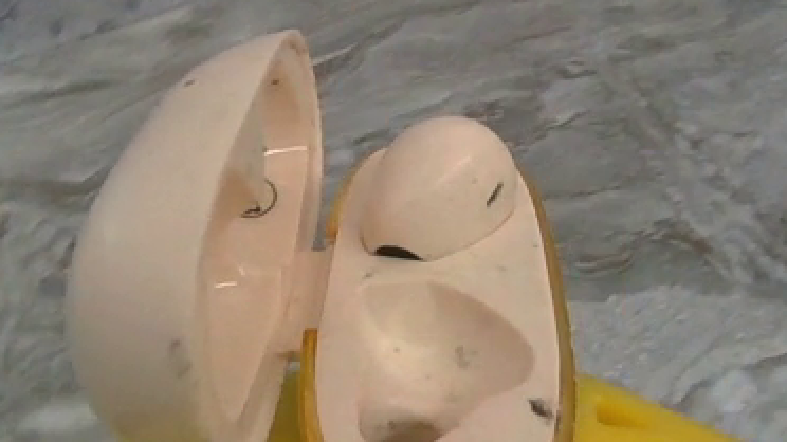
Which of the two, the lid at 191,290 or the earbud at 445,180, is further from the camera?
the earbud
Tell me the width of the earbud at 445,180 in the real world. (in millimeters)
14 millimeters
what is distance of the peach charging case at 436,371 to the camera
(in millimeters)
71 millimeters
